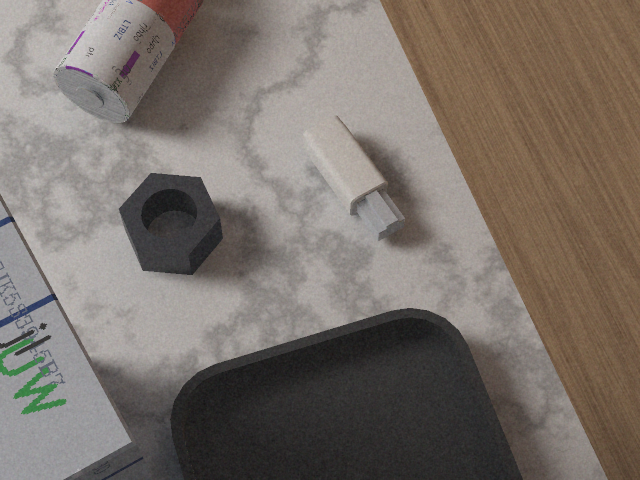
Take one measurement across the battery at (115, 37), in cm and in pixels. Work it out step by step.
True size ~ 3.2 cm
Edges: (88, 20), (161, 66)
Size in the image = sqrt((161 - 88)**2 + (66 - 20)**2) = 86 px
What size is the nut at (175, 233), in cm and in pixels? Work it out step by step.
True size ~ 4.0 cm
Edges: (150, 173), (193, 273)
Size in the image = sqrt((193 - 150)**2 + (273 - 173)**2) = 109 px
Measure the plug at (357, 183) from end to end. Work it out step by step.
True size ~ 5.1 cm
Edges: (316, 125), (392, 232)
Size in the image = sqrt((392 - 316)**2 + (232 - 125)**2) = 131 px
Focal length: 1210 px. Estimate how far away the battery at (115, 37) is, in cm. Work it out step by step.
Distance = focal length * true size / size in the image = 1210 * 3.2 / 86 = 45.0 cm
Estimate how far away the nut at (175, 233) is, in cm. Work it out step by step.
Distance = focal length * true size / size in the image = 1210 * 4.0 / 109 = 44.4 cm
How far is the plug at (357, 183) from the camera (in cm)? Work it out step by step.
Distance = focal length * true size / size in the image = 1210 * 5.1 / 131 = 47.1 cm
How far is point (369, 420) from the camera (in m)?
0.42
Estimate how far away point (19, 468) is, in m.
0.25
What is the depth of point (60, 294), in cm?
44.3
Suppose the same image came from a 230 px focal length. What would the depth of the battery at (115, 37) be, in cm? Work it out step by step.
Distance = focal length * true size / size in the image = 230 * 3.2 / 86 = 8.6 cm
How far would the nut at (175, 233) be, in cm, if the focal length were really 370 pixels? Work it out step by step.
Distance = focal length * true size / size in the image = 370 * 4.0 / 109 = 13.6 cm
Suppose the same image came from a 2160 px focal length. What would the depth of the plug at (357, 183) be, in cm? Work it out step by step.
Distance = focal length * true size / size in the image = 2160 * 5.1 / 131 = 84.1 cm
